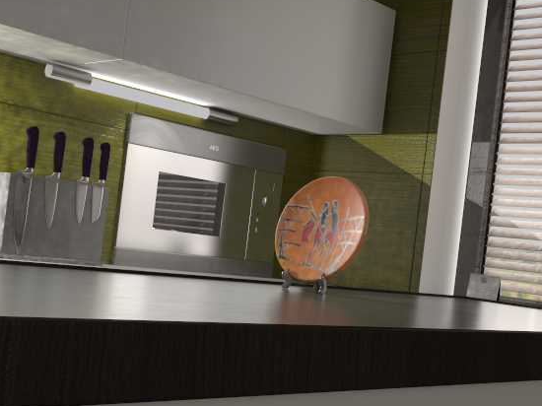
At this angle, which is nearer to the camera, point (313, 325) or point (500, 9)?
point (313, 325)

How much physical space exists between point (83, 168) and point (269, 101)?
0.59m

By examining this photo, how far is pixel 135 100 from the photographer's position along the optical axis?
271 centimetres

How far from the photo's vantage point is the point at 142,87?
2.72 meters

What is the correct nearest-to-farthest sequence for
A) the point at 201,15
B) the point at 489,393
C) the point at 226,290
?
the point at 489,393 < the point at 226,290 < the point at 201,15

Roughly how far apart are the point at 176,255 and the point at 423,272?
811 mm

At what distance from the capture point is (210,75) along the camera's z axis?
251cm

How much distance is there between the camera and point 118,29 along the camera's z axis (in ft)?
7.56

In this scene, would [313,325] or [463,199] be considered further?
[463,199]

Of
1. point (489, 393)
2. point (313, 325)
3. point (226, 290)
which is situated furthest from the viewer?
point (226, 290)

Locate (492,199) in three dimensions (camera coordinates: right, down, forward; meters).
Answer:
(0.75, -0.01, 2.93)

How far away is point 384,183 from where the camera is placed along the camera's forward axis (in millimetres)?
3019

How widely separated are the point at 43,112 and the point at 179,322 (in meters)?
2.04

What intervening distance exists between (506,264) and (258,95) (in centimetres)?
99

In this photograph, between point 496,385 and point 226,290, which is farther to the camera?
point 226,290

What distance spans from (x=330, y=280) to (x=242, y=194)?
450mm

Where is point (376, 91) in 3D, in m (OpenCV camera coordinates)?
(0.36, -0.38, 3.01)

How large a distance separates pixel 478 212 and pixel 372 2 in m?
0.79

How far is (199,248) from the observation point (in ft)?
9.58

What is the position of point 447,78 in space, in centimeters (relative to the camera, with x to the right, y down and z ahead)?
(59, -42, 291)

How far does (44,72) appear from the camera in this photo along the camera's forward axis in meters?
2.54

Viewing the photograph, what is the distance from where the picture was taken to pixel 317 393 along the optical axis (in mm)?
710

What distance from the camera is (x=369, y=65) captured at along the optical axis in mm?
2973
